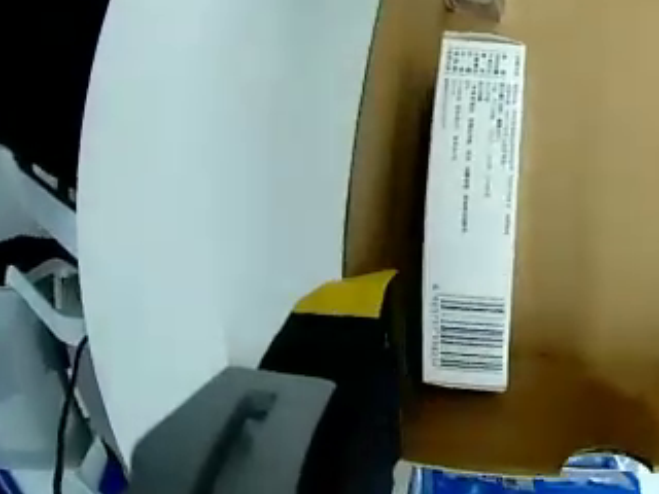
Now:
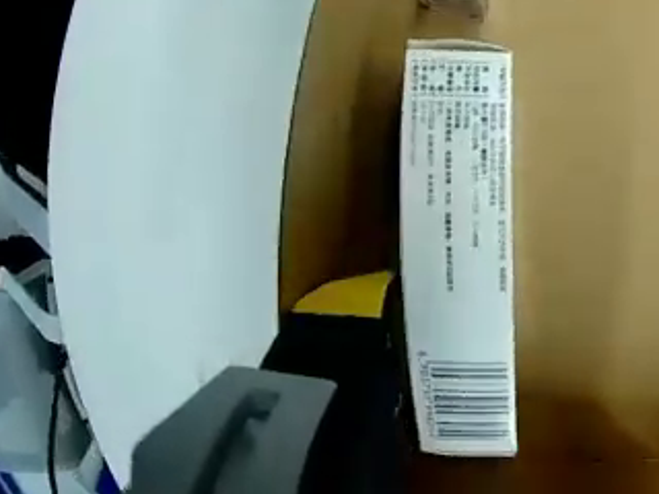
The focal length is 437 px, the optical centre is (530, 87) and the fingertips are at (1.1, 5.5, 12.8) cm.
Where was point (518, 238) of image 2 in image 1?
[523, 190]
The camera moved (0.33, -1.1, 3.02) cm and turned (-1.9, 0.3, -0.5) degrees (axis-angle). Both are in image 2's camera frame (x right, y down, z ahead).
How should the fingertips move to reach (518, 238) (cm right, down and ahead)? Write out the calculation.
Match in image 1: (523, 190)
Lens distortion: too large to triangulate
Estimated depth ≈ 16.4 cm
Right of the camera ≈ -0.5 cm
Down from the camera ≈ 6.0 cm
From the fingertips = (right, down, depth) - fingertips = (-0.5, 6.0, 16.4) - (1.1, 5.5, 12.8) = (-1.6, 0.5, 3.6) cm
Would closing now pinch that exact spot? no
